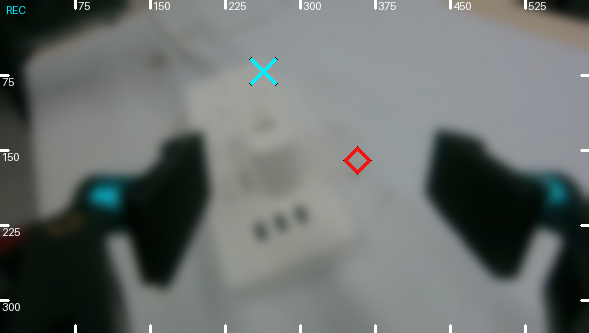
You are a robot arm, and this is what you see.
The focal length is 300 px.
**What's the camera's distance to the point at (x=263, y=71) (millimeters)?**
roughly 299 mm

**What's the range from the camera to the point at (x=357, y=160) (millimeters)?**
roughly 251 mm

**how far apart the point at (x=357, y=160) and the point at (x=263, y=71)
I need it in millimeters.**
roughly 131 mm

